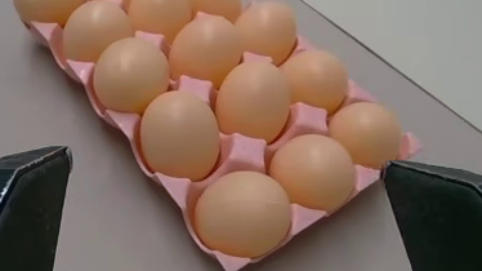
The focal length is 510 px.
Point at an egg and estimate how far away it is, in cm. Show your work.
Position in the image: (244, 209)
Endpoints: (193, 214), (290, 214)
Size in pixels = 290 - 193 = 97 px
True size ≈ 4.3 cm
Depth = focal length * true size / size in pixels = 510 * 4.3 / 97 = 22.6 cm
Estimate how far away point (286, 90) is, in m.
0.276
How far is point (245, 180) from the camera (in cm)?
23.1
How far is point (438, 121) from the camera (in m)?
0.335
